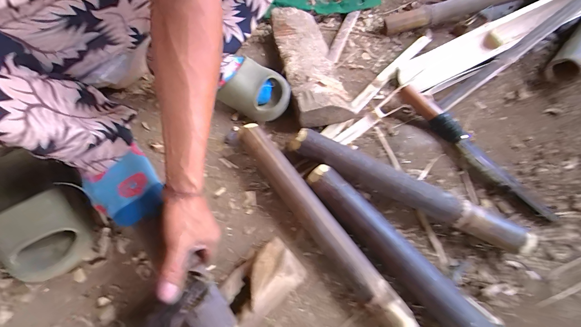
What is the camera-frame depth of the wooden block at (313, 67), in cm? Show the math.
Opposite edges: (294, 7), (329, 124)
True size across the view ≈ 24.9 cm
Size in the image = √((329 - 294)² + (124 - 7)²) = 122 px
Focal length ≈ 260 px
Distance = focal length · true size / size in the image = 260 · 24.9 / 122 = 53.1 cm
